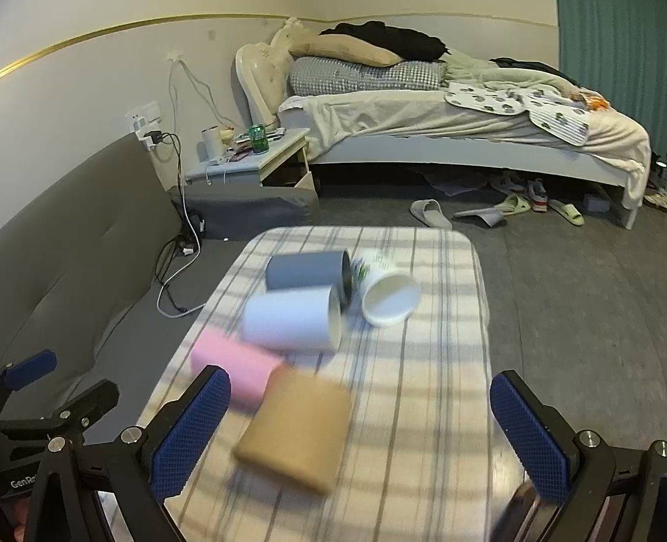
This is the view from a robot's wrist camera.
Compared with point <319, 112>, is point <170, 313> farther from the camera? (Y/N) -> N
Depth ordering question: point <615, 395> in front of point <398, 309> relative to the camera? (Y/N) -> N
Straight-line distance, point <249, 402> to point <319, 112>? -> 1440 millimeters
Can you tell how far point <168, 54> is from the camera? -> 928 millimeters
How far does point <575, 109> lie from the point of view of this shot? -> 994 millimeters
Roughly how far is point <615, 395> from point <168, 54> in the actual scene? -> 2025 millimeters
